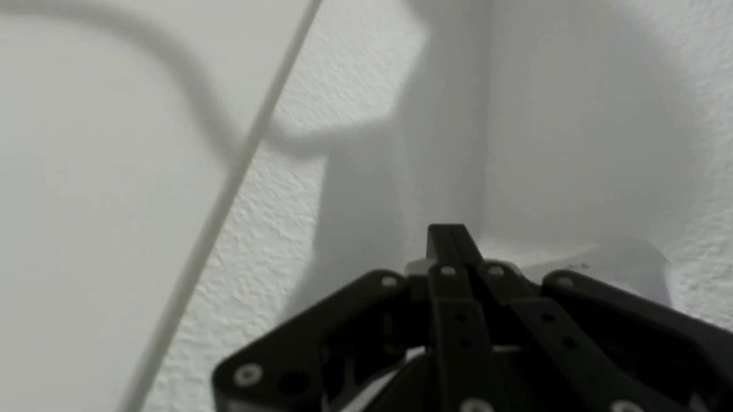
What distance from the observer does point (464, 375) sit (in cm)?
7.7

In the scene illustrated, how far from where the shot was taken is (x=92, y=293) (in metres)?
0.12

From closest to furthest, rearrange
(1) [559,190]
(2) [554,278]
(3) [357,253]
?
(2) [554,278]
(3) [357,253]
(1) [559,190]

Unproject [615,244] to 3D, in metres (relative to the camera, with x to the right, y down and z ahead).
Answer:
(0.102, 0.016, 0.175)

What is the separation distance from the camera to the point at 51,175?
117 millimetres

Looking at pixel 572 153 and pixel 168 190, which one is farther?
pixel 572 153

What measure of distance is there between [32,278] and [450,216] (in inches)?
7.07

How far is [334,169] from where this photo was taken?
189mm

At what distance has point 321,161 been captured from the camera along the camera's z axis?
186 millimetres

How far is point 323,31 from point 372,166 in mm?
72

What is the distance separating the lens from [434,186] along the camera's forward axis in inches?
9.09

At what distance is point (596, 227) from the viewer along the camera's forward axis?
7.33 inches

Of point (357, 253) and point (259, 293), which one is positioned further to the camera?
point (357, 253)

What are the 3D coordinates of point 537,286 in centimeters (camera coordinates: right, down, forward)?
(5.1, 2.4, 12.7)

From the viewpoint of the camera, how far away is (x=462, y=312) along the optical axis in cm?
9.9

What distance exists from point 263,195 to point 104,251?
57 millimetres

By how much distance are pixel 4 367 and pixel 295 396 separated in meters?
0.07

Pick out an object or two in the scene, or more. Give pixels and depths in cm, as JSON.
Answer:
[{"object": "white textured wall", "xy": [275, 229], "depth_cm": 16.0}]
